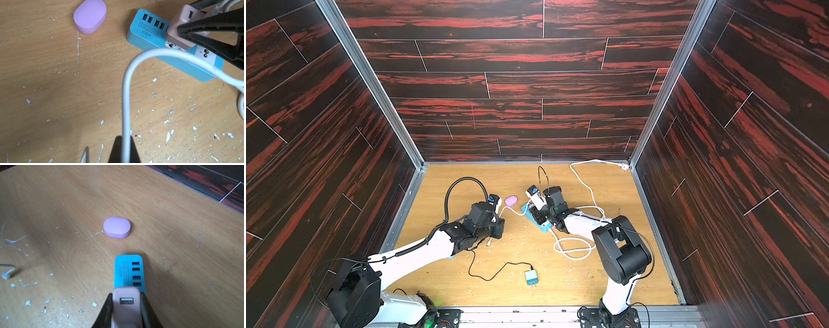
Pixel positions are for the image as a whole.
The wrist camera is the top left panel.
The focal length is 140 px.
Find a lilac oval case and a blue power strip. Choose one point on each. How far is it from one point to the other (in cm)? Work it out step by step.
Lilac oval case: pixel (90, 15), depth ≈ 22.2 cm
Blue power strip: pixel (149, 33), depth ≈ 21.9 cm
Offset across the image ≈ 9.7 cm
Depth offset = 22.2 - 21.9 = 0.3 cm
Distance = sqrt(offset across the image^2 + depth offset^2) = sqrt(9.7^2 + 0.3^2) = 9.7 cm
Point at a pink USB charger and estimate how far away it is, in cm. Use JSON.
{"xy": [176, 31], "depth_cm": 18.2}
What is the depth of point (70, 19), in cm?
24.2
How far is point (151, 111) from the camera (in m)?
0.216
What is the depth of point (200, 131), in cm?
21.8
